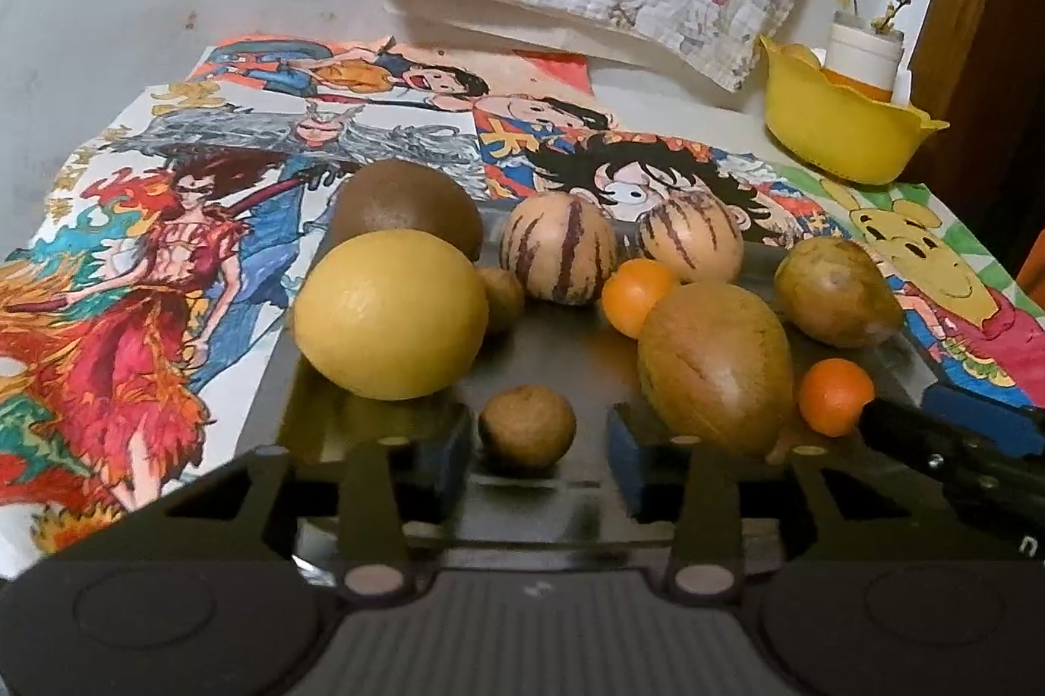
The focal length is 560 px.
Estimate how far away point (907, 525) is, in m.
0.062
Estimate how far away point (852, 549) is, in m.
0.059
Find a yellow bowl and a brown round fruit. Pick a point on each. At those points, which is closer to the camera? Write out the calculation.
Yellow bowl: at (857, 138), depth ~ 47.2 cm
Brown round fruit: at (392, 193), depth ~ 21.6 cm
Depths: 21.6 < 47.2
Closer: brown round fruit
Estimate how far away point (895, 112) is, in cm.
43.0
